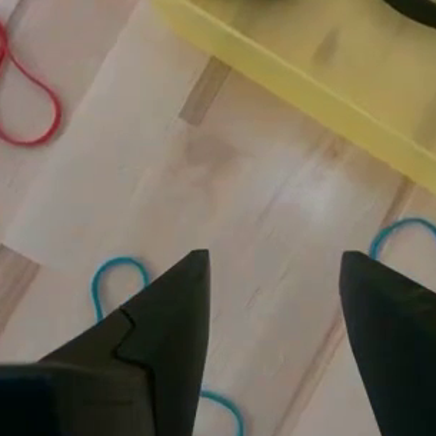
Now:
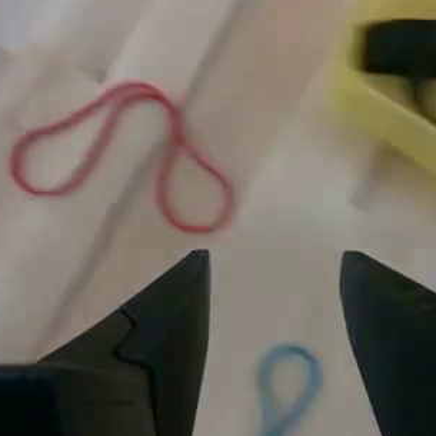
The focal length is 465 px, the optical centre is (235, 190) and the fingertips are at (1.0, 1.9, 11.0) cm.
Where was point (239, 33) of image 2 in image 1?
out of view
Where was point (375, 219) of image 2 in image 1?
[204, 131]
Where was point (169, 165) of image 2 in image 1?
out of view
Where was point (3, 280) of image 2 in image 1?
out of view
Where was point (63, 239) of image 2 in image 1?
out of view
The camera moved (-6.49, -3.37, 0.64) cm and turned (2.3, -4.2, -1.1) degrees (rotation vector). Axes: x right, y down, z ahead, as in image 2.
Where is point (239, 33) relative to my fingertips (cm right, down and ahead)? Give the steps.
Same point in image 1: out of view, so can't triangulate
Depth by eye ≈ 22.6 cm
Right of the camera = (x - centre x) × depth / focal length = (239 - 235) × 22.6 / 465 = 0.2 cm
Down from the camera = (y - centre y) × depth / focal length = (33 - 190) × 22.6 / 465 = -7.6 cm
Offset = (right, down, depth) - fingertips = (0.2, -7.6, 22.6) - (1.0, 1.9, 11.0) = (-0.8, -9.5, 11.6) cm
Between the fingers? no
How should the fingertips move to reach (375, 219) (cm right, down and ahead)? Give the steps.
Same point in image 1: (204, 131)
Lens distortion: small
Corrected for the turn = (204, 131) rotated by (-2.3, 4.2, 1.1) degrees = (239, 150)
Parallax in x = 239 - 375 = -136 px
Pixels from centre = 239 - 235 = 4 px
Depth = (focal length × move right - pixels from centre × move ahead) / parallax = (465 × (-6.49) - 4 × 0.64) / (-136) = (-3017.85 - 2.56) / (-136) = -3020.41 / (-136) = 22.2 cm
Right of the camera = (x - centre x) × depth / focal length = (375 - 235) × 22.2 / 465 = 6.7 cm
Down from the camera = (y - centre y) × depth / focal length = (219 - 190) × 22.2 / 465 = 1.4 cm
Offset = (right, down, depth) - fingertips = (6.7, 1.4, 22.2) - (1.0, 1.9, 11.0) = (5.7, -0.5, 11.2) cm
Between the fingers? no
